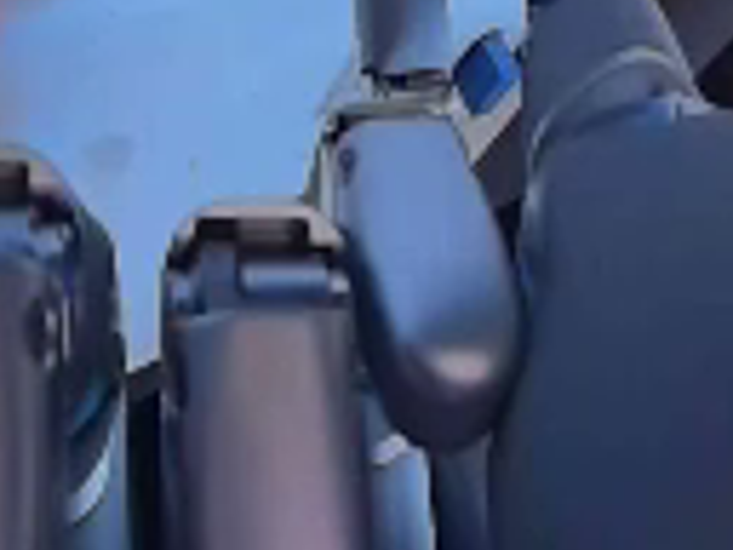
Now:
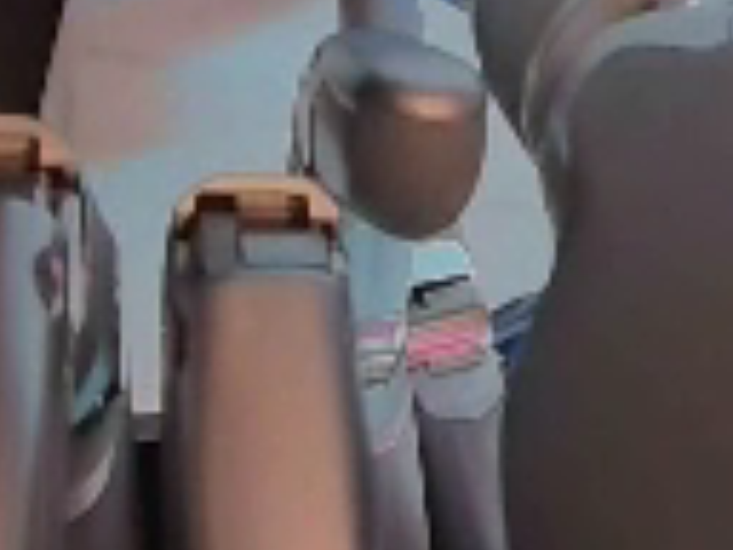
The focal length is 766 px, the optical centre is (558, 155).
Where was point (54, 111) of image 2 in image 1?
out of view
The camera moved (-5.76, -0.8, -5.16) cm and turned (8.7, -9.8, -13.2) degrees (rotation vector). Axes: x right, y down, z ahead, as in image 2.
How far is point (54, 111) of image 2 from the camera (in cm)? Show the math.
In image 1: out of view, so can't triangulate
Depth ~ 13.4 cm
